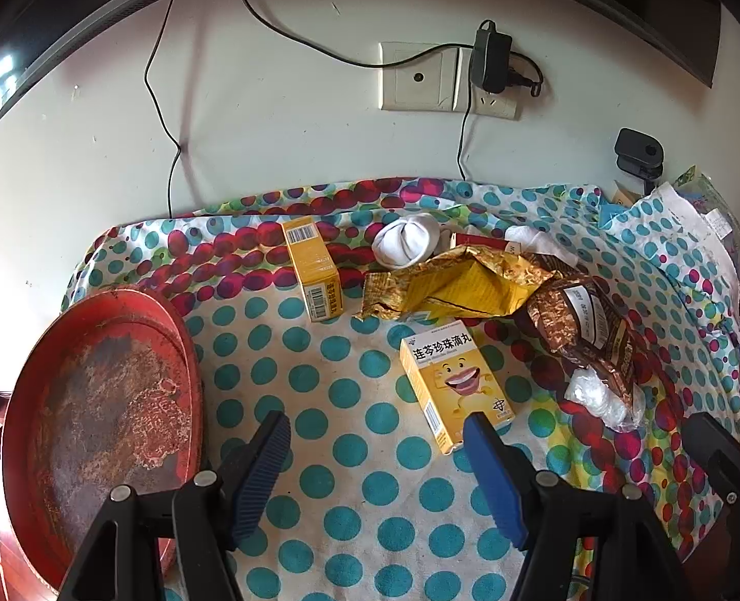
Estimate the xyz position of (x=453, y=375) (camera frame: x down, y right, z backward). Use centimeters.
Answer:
(5.1, 5.7, -20.6)

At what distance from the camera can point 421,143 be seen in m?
0.36

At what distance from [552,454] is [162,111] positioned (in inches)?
20.46

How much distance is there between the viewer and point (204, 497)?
6.0 cm

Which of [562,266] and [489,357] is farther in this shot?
[489,357]

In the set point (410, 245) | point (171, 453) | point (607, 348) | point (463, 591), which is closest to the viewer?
point (463, 591)

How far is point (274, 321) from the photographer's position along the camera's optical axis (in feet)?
0.90

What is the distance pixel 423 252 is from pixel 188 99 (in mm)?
317

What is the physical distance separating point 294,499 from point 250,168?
1.178ft

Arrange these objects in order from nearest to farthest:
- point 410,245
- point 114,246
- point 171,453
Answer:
point 171,453 < point 410,245 < point 114,246

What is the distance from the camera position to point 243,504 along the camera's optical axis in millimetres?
66

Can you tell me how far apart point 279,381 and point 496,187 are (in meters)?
0.37

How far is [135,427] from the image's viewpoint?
20.3cm

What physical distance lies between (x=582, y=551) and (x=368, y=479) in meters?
0.18

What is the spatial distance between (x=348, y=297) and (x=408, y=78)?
0.25m

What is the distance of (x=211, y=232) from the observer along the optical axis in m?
0.34

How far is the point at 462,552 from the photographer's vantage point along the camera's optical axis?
0.15 metres

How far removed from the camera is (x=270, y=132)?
0.32 m

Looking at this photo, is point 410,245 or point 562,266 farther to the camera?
point 410,245

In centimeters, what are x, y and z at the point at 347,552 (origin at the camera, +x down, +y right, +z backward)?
(16.2, -1.6, -15.6)

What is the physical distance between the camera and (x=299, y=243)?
10.38 inches

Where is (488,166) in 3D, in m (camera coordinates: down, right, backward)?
(-0.189, 0.162, -0.388)

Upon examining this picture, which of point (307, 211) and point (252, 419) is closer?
point (252, 419)
